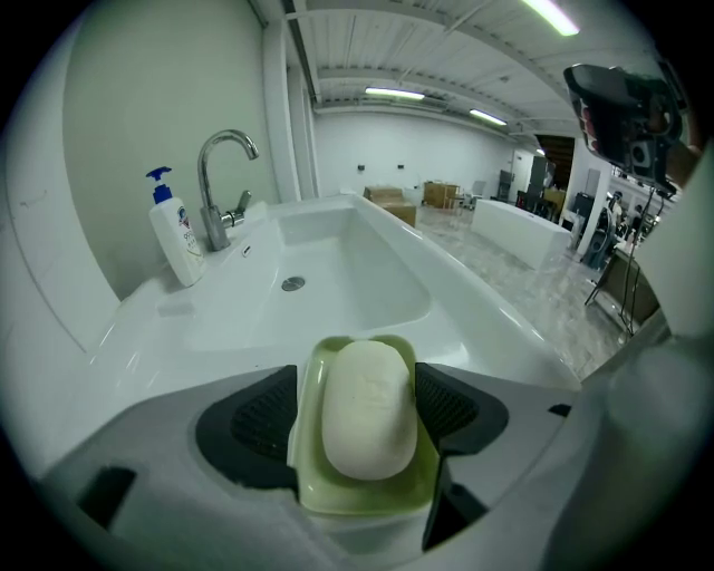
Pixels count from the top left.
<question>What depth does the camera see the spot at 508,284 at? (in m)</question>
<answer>about 1.57m</answer>
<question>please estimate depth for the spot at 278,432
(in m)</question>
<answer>about 0.06m</answer>
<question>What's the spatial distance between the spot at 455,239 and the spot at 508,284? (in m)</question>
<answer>about 1.26m</answer>
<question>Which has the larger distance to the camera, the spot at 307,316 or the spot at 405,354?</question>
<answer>the spot at 307,316</answer>
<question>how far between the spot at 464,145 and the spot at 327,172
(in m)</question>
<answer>about 4.24m</answer>
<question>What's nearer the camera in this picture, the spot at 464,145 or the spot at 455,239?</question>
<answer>the spot at 455,239</answer>
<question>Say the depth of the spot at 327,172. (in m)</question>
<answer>about 4.10m</answer>
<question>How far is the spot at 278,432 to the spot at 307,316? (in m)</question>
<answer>about 0.31m</answer>
